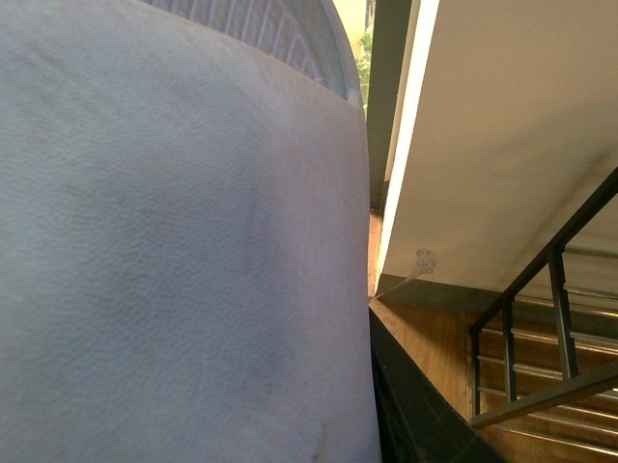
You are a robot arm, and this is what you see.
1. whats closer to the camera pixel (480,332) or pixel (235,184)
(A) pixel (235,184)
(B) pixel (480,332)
A
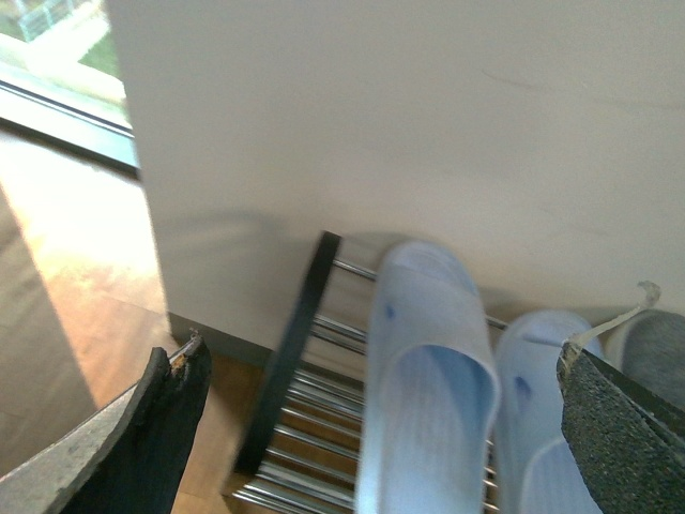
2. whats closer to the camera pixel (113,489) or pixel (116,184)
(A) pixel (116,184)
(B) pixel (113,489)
B
